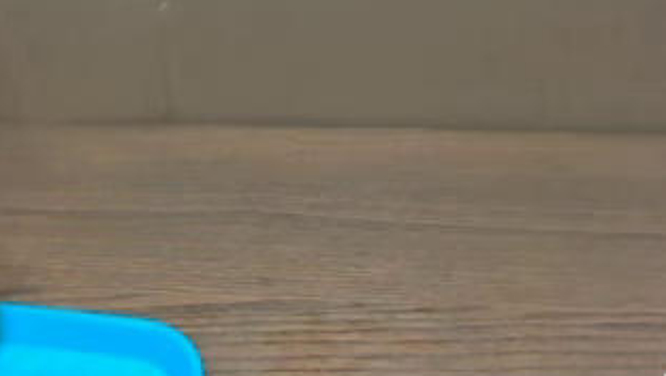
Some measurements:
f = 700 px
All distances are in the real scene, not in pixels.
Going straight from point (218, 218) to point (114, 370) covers 154mm.
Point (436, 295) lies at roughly 412mm from the camera.
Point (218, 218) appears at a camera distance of 488mm.
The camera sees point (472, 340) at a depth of 379mm.
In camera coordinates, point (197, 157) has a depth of 573mm.
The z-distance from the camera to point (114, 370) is 355mm.
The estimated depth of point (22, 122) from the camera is 638mm.
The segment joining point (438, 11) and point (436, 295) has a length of 252mm.
